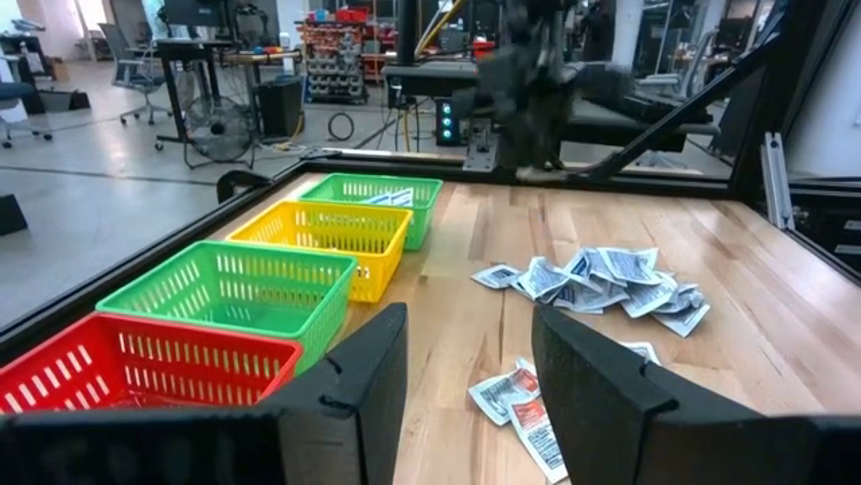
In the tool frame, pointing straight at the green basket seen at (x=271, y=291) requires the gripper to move down.
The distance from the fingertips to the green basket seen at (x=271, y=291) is 32.1 centimeters.
